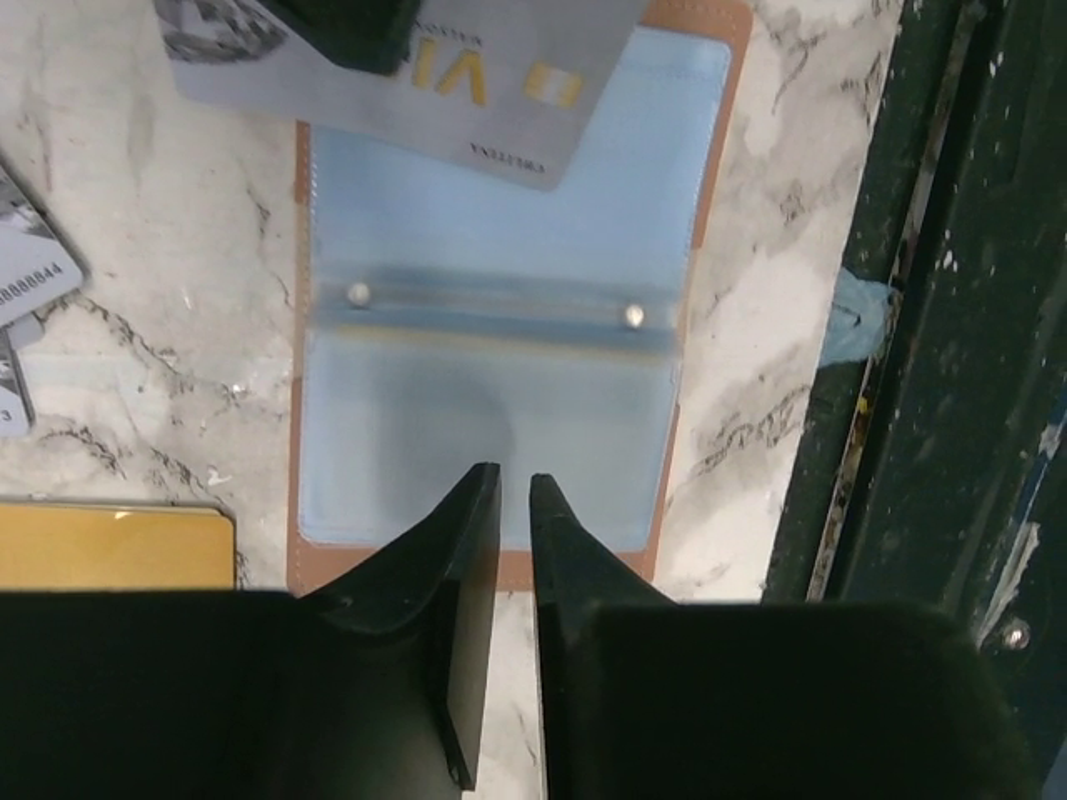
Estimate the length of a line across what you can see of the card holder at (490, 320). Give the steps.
Physical size ≈ 10.2 cm
Edges: (301, 291), (682, 302)
Size in the image = √((682 - 301)² + (302 - 291)²) = 381 px
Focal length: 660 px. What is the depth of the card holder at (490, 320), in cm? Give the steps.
Distance = focal length × physical size / size in the image = 660 × 10.2 / 381 = 17.7 cm
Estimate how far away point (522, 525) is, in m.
0.197
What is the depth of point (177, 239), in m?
0.157
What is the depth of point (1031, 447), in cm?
22.1
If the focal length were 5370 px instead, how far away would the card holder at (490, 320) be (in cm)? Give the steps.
Distance = focal length × physical size / size in the image = 5370 × 10.2 / 381 = 143.8 cm
